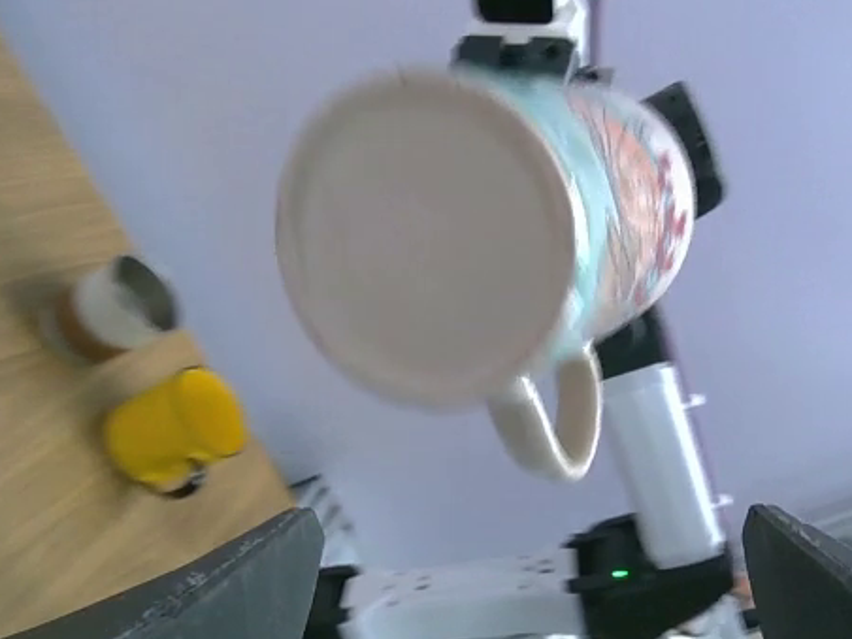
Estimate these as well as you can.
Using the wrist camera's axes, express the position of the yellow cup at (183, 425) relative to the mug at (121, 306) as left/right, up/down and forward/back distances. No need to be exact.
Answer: 52 mm right / 100 mm down / 3 mm forward
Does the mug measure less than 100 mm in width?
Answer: Yes
